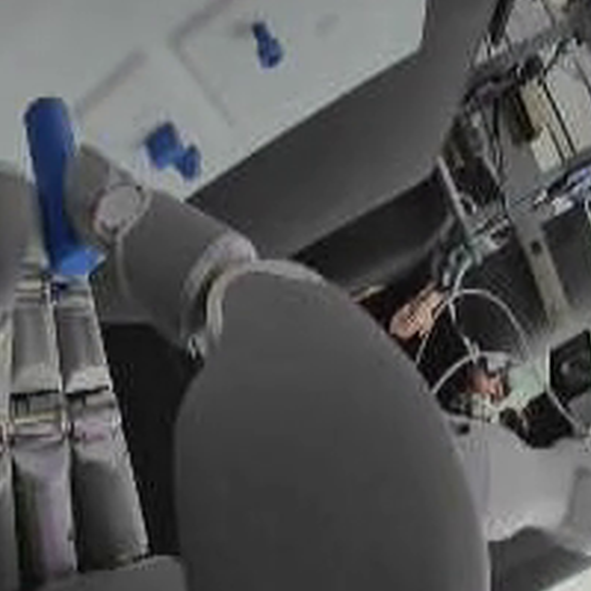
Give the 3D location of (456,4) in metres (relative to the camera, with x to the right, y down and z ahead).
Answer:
(0.142, -0.182, 0.294)

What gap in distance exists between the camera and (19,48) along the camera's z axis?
13.5cm

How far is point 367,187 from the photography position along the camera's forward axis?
63.4 cm

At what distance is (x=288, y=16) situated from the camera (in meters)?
0.213

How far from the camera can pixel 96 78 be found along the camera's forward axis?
180 millimetres

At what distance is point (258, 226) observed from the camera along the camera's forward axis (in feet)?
1.798

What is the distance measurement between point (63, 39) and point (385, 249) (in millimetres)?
1463

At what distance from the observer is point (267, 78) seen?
10.20 inches

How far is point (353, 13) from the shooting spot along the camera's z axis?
243 mm

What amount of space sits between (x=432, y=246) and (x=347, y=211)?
1017mm

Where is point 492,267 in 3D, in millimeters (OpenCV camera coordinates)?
(696, -83, 1378)

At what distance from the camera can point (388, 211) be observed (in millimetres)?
1552

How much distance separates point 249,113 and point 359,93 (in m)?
0.117

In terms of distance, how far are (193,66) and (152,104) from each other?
0.108 ft

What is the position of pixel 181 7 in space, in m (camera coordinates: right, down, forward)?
(-0.048, -0.116, 0.175)

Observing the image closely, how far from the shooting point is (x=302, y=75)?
27.7 centimetres

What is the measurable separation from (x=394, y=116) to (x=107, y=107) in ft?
1.069
